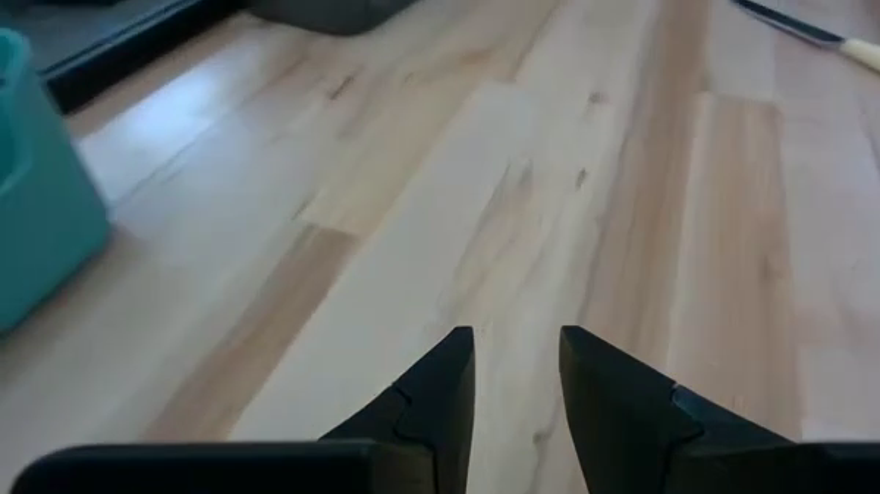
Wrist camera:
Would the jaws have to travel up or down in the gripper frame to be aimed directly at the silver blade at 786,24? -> You'd move up.
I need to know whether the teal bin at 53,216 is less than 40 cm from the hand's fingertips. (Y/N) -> Y
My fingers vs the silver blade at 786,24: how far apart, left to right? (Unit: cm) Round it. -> For the silver blade at 786,24: 21 cm right.
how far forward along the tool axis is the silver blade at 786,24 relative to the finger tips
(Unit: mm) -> Around 283 mm forward.
